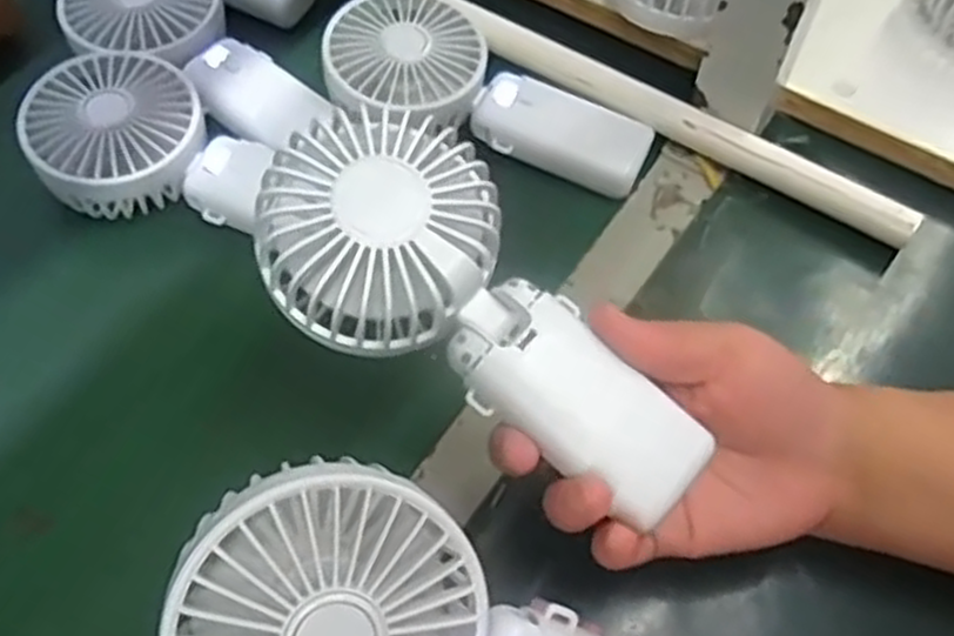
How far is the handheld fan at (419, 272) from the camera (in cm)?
31.9
